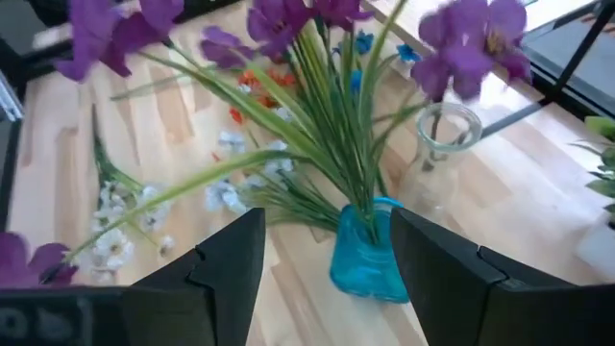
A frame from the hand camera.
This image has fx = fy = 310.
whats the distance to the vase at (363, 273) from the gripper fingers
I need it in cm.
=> around 14.1 centimeters
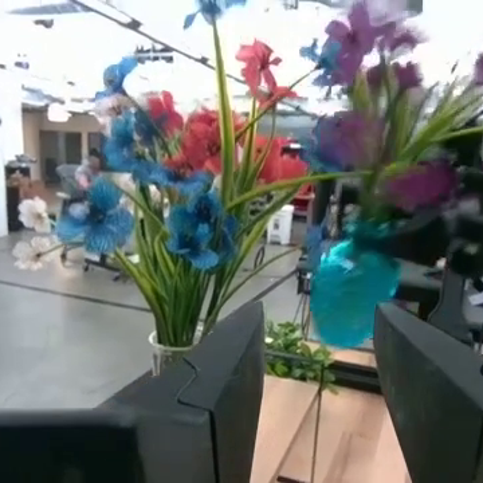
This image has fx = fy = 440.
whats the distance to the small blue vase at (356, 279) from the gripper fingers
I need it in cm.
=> around 31.7 centimeters
